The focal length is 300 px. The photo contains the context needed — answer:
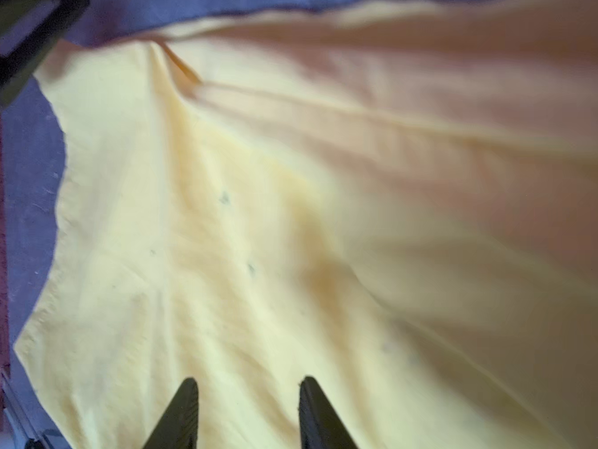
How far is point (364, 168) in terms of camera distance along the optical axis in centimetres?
12.4

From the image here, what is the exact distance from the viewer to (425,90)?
0.113 metres

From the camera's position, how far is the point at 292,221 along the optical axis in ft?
0.448

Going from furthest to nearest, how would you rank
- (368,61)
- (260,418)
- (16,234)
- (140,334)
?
(16,234) → (140,334) → (260,418) → (368,61)

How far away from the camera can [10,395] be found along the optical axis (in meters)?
0.448

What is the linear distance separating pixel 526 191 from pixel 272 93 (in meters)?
0.098

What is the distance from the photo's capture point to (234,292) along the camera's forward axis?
147 millimetres

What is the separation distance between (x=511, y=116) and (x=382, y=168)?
38 millimetres

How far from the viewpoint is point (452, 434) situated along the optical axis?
4.55 inches

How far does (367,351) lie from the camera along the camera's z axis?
12.8 centimetres

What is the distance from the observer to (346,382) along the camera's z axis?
130 millimetres

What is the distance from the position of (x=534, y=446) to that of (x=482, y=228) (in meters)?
0.062

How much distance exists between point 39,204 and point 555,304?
0.459m

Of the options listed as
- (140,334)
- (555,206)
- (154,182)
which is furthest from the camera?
(140,334)

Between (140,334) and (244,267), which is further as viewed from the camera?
(140,334)

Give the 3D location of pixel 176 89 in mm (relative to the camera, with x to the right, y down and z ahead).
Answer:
(-66, -68, 152)

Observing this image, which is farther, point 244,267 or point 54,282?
point 54,282

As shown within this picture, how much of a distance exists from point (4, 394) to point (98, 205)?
56.9 cm

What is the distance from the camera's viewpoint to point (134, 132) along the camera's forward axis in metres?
0.178

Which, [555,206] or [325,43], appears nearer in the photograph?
[555,206]

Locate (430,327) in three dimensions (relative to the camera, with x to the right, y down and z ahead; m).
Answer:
(0.045, 0.034, 0.117)

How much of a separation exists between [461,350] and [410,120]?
0.249 ft

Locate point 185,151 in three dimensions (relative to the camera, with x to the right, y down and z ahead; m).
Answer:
(-0.062, -0.037, 0.154)
